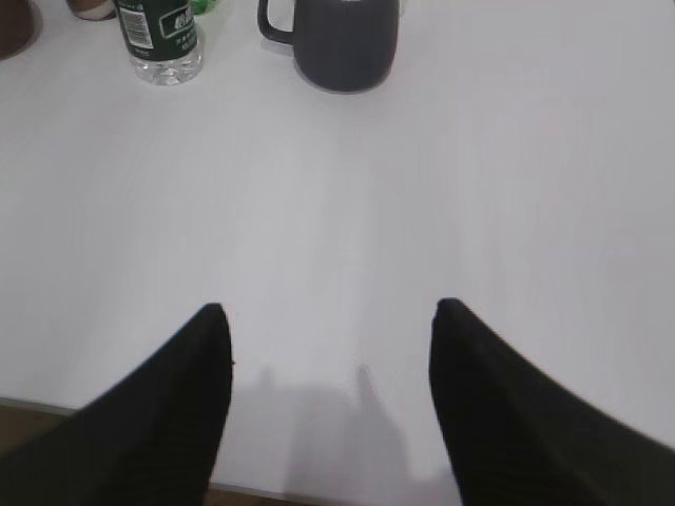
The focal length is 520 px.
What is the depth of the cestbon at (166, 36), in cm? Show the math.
Physical size: about 5.6 cm
Endpoints: (126, 47), (197, 28)
Size in the image = sqrt((197 - 126)^2 + (47 - 28)^2) = 73 px
Depth = focal length * physical size / size in the image = 520 * 5.6 / 73 = 39.9 cm
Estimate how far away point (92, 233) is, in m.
0.344
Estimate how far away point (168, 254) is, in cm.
33.6
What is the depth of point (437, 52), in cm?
47.9
